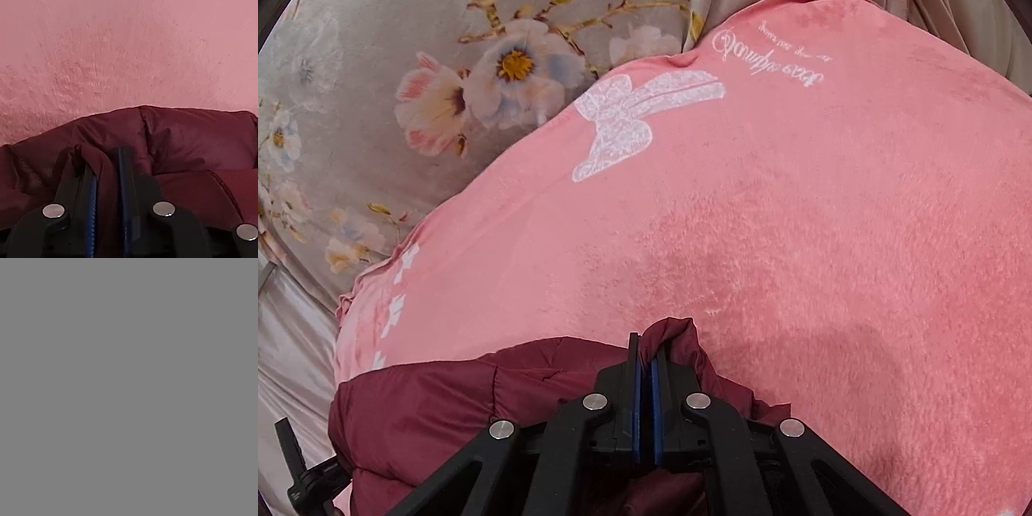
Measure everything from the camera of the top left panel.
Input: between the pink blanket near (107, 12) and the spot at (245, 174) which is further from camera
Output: The pink blanket near (107, 12)
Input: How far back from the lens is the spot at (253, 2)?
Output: 297 mm
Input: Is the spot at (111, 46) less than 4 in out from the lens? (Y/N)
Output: N
